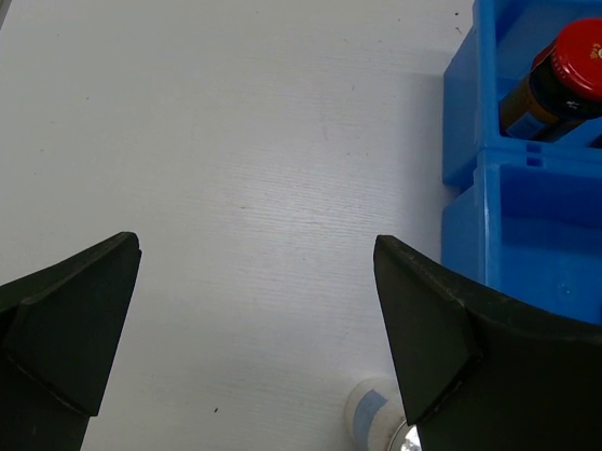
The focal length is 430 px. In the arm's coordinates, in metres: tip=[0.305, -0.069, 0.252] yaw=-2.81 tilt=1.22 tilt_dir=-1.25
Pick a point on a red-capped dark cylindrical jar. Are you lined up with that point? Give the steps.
Red-capped dark cylindrical jar: at (573, 83)
Where the gripper would land if it went straight down: (255, 304)
Error right in the picture ≈ 0.220 m
Error up in the picture ≈ 0.137 m
Picture right, in the arm's axes = (cos(yaw), sin(yaw)) = (cos(-2.81), sin(-2.81)) = (-0.946, -0.326)
Picture up, in the arm's axes = (-sin(yaw), cos(yaw)) = (0.326, -0.946)
Move = error right · picture right + error up · picture up = 0.220 · (-0.946, -0.326) + 0.137 · (0.326, -0.946) = (-0.163, -0.201) m
Goal = tip + move = (0.305, -0.069) + (-0.163, -0.201) = (0.142, -0.270) m
Distance to move = √((-0.163)² + (-0.201)²) = 0.259 m
Lined up (within 0.02 m)? 0.259 ≥ 0.02, so no
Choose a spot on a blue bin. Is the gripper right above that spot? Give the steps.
Blue bin: at (518, 18)
Where the gripper would land if it went straight down: (255, 304)
Error right in the picture ≈ 0.225 m
Error up in the picture ≈ 0.231 m
Picture right, in the arm's axes = (cos(yaw), sin(yaw)) = (cos(-2.81), sin(-2.81)) = (-0.946, -0.326)
Picture up, in the arm's axes = (-sin(yaw), cos(yaw)) = (0.326, -0.946)
Move = error right · picture right + error up · picture up = 0.225 · (-0.946, -0.326) + 0.231 · (0.326, -0.946) = (-0.138, -0.292) m
Goal = tip + move = (0.305, -0.069) + (-0.138, -0.292) = (0.167, -0.361) m
Distance to move = √((-0.138)² + (-0.292)²) = 0.323 m
Lined up (within 0.02 m)? 0.323 ≥ 0.02, so no
